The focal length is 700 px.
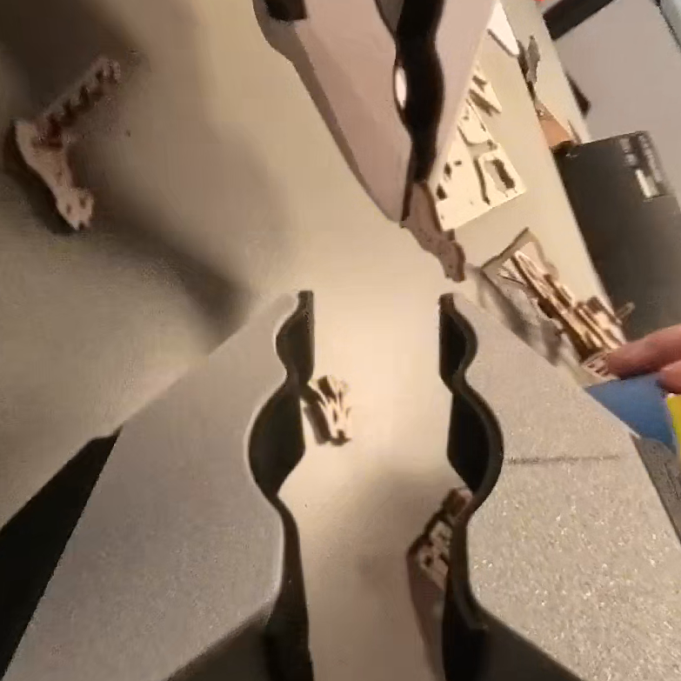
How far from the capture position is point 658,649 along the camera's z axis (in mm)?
65

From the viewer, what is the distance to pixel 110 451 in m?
0.095

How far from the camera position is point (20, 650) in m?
0.069

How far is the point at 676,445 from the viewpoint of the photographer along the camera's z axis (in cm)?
19.5

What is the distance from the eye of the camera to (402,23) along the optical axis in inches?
7.33

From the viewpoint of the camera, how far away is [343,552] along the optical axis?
0.588ft

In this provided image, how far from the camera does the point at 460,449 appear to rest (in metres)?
0.107

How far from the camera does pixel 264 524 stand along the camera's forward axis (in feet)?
0.268

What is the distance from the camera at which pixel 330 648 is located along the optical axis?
0.529 feet
